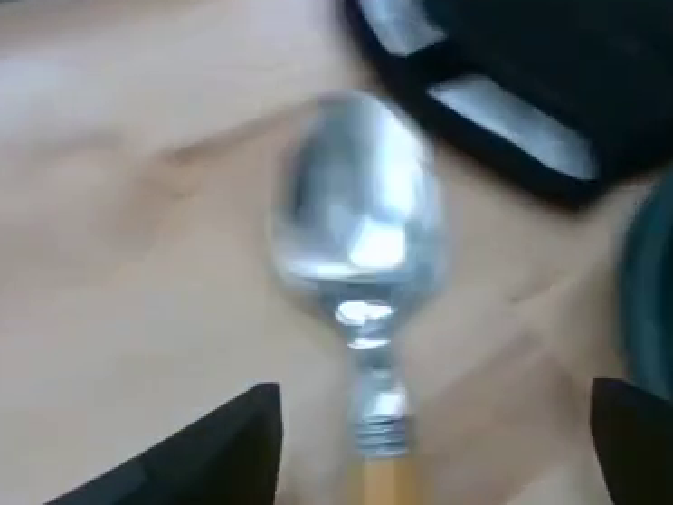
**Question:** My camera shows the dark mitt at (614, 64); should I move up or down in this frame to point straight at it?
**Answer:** up

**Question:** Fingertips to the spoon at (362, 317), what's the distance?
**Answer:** 0.037 m

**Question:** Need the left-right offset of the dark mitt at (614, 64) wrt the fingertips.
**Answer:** 0.057 m right

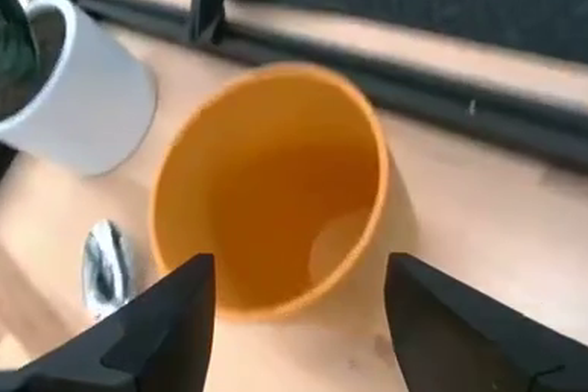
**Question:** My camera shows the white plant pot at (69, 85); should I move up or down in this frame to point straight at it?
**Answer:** up

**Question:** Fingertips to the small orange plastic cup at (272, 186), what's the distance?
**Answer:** 0.095 m

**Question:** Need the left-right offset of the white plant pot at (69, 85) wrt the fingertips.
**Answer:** 0.118 m left

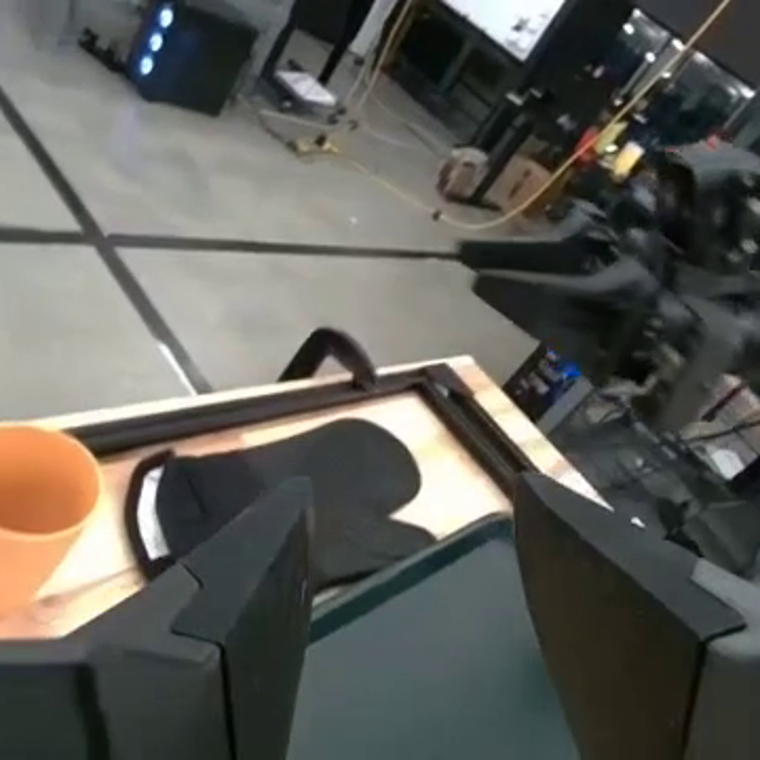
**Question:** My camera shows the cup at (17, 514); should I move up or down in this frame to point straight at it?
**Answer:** down

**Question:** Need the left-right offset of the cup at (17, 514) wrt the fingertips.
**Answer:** 0.213 m left

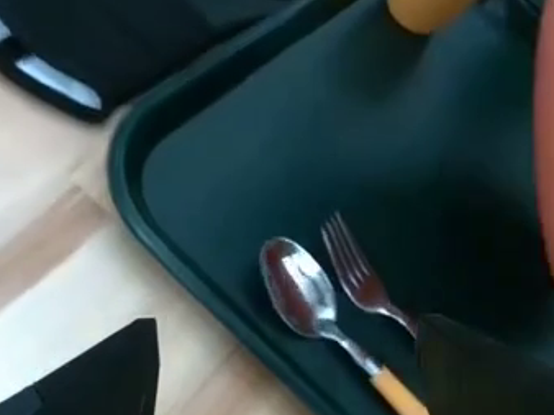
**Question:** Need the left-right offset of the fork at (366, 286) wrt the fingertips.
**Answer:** 0.067 m right

